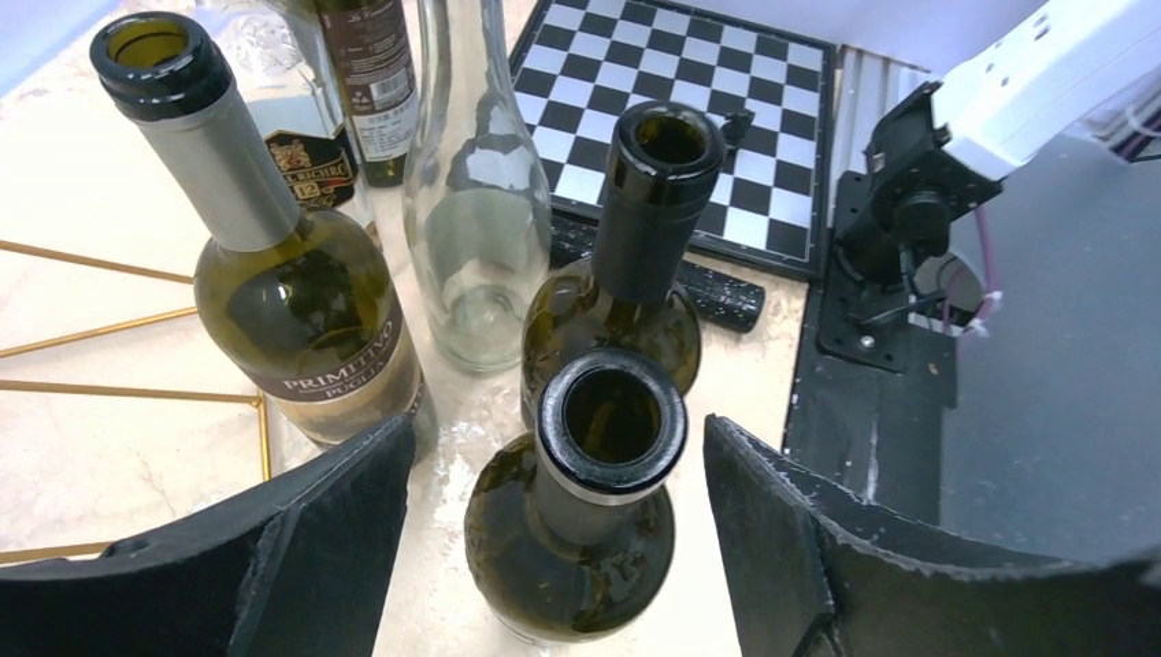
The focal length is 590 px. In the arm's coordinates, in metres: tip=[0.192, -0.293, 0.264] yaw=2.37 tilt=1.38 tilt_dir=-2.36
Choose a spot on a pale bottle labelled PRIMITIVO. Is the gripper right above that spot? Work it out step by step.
Pale bottle labelled PRIMITIVO: pixel (308, 330)
Going straight down, the gripper lands at: (557, 430)
Gap right in the image ≈ -0.094 m
Gap up in the image ≈ 0.059 m
Image right, in the arm's axes = (cos(yaw), sin(yaw)) = (cos(2.37), sin(2.37)) = (-0.717, 0.697)
Image up, in the arm's axes = (-sin(yaw), cos(yaw)) = (-0.697, -0.717)
Move = gap right × image right + gap up × image up = -0.094 × (-0.717, 0.697) + 0.059 × (-0.697, -0.717) = (0.026, -0.108) m
New position = tip + move = (0.192, -0.293) + (0.026, -0.108) = (0.218, -0.401) m
Distance to move = √(0.026² + (-0.108)²) = 0.111 m
Lined up (within 0.02 m)? 0.111 ≥ 0.02, so no
